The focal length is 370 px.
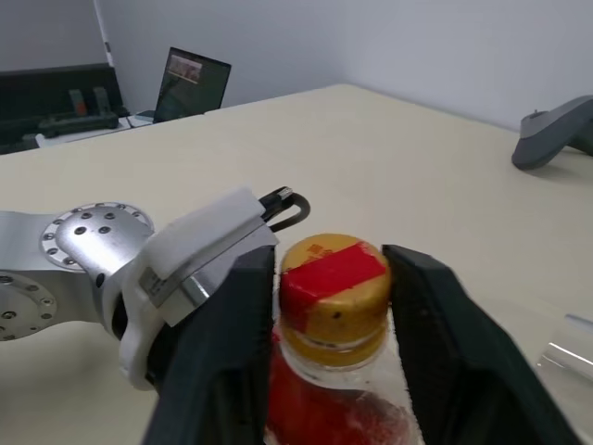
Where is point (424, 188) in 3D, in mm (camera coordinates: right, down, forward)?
(167, -41, 458)

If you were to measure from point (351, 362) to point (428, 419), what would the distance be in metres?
0.024

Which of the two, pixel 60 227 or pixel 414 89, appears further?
pixel 414 89

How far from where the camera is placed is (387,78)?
810 millimetres

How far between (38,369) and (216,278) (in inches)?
8.47

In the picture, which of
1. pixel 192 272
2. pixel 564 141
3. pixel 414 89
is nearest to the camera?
pixel 192 272

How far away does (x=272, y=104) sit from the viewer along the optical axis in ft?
2.514

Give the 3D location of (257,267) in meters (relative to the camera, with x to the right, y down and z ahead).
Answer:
(-0.007, 0.009, 0.076)

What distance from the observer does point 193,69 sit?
3.356 ft

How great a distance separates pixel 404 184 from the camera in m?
0.467

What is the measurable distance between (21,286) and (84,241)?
3.6 centimetres

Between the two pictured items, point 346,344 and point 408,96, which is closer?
point 346,344

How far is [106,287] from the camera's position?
0.173 m

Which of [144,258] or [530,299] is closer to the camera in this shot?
[144,258]

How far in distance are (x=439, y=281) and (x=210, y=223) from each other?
7.5 centimetres

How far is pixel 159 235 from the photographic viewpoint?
4.56 inches

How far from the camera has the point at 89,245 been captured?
0.612 ft

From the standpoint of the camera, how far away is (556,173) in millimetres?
491

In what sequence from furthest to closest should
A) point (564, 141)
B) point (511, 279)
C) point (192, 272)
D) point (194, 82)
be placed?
1. point (194, 82)
2. point (564, 141)
3. point (511, 279)
4. point (192, 272)

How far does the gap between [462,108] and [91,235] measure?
27.92 inches

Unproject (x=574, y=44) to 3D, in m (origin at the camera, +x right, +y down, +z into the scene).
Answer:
(0.422, -0.263, 0.541)

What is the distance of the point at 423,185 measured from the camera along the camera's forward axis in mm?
465
